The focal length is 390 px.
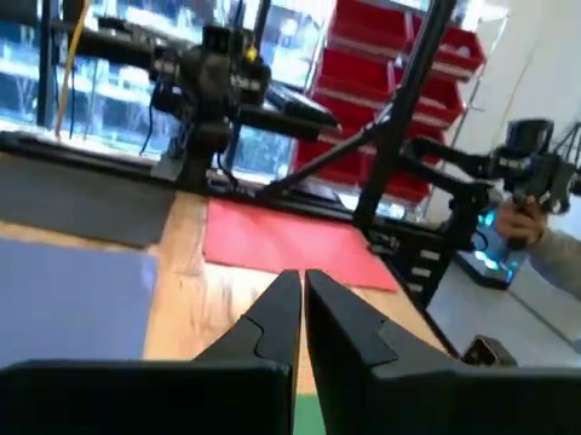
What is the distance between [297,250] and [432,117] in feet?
9.423

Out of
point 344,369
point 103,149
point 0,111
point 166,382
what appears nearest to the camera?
point 166,382

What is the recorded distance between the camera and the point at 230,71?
0.582m

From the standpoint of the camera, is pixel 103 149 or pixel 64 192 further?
pixel 103 149

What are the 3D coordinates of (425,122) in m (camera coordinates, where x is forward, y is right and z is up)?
(3.199, 1.072, 0.758)

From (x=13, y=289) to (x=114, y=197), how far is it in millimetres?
291

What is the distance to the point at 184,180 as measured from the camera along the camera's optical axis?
76.5 centimetres

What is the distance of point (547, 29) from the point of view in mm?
3265

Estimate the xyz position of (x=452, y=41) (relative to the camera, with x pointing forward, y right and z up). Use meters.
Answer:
(3.169, 1.270, 1.391)

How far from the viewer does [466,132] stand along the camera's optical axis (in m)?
3.492

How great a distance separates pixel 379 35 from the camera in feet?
10.247

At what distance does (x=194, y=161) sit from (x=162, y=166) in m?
0.081

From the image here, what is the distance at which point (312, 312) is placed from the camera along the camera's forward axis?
0.077 m

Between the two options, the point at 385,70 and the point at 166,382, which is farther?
the point at 385,70

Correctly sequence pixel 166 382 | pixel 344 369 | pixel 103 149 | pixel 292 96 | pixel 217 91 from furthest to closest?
pixel 292 96
pixel 103 149
pixel 217 91
pixel 344 369
pixel 166 382

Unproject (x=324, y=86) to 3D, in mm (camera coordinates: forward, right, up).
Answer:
(3091, 264, 1026)

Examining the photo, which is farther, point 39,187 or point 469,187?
point 469,187

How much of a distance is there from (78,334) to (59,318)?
2.9 centimetres

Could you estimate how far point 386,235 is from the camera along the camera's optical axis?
34.90 inches

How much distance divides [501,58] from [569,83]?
0.629 meters

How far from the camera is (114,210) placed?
59.9cm

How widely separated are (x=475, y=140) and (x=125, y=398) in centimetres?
390.3

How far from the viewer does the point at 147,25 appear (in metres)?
1.139
